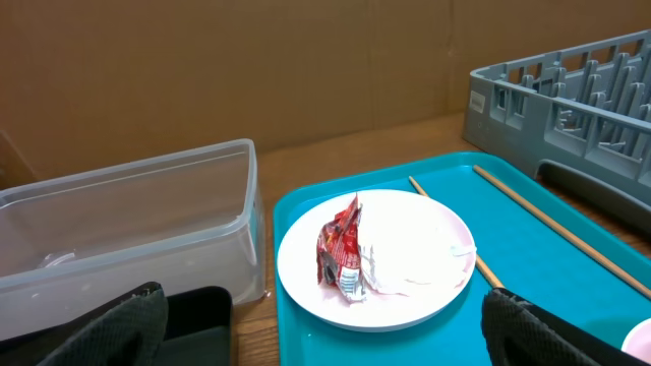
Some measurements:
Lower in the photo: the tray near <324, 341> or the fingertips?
The tray near <324, 341>.

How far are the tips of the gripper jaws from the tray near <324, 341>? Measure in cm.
About 19.3 centimetres.

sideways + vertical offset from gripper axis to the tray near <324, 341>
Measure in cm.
0.1 centimetres left / 15.7 centimetres down.

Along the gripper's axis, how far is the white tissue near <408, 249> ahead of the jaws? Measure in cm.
About 19.9 centimetres.

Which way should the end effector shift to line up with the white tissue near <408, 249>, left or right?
Right.

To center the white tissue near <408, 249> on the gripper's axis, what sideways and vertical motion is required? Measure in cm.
8.2 centimetres right / 13.3 centimetres down.

